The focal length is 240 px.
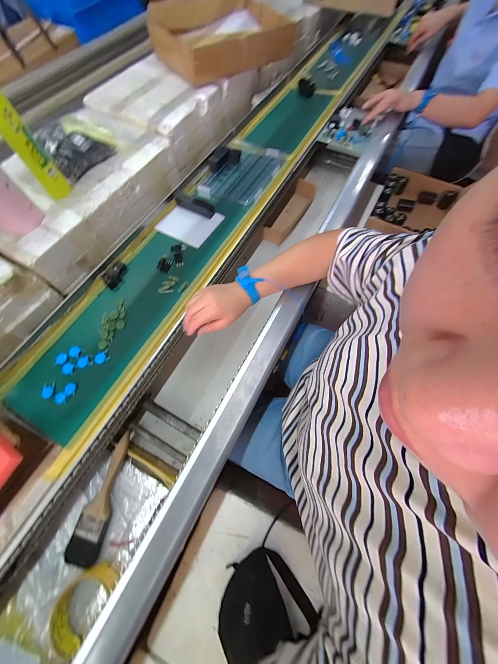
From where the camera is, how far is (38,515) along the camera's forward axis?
1.093 feet

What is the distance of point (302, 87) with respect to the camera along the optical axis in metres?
0.752

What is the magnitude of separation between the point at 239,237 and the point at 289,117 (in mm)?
535

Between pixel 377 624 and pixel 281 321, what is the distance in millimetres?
360

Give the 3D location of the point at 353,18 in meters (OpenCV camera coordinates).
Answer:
(0.424, -1.276, 0.966)

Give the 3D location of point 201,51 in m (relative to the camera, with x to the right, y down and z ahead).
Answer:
(-0.132, -0.785, 0.663)

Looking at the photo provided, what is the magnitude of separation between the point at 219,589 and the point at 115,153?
3.141ft

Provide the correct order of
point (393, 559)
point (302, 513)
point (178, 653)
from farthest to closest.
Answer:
point (178, 653)
point (302, 513)
point (393, 559)

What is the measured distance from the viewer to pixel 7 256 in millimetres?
457

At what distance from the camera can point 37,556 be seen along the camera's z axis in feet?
1.220

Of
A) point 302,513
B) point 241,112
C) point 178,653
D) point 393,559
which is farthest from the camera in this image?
point 241,112

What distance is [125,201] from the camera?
1.830ft

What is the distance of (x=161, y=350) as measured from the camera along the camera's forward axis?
434 millimetres

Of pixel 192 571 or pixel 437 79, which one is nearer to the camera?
pixel 192 571

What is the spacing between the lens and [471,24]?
29.32 inches

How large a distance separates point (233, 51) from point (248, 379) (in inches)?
36.55

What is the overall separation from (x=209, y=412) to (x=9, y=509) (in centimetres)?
30.9

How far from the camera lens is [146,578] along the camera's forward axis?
0.992 feet

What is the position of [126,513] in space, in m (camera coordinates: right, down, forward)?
(-0.208, 0.307, 0.403)

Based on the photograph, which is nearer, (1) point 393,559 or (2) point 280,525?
(1) point 393,559

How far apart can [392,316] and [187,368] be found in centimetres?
39.9

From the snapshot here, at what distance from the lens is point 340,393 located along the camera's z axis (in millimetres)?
284
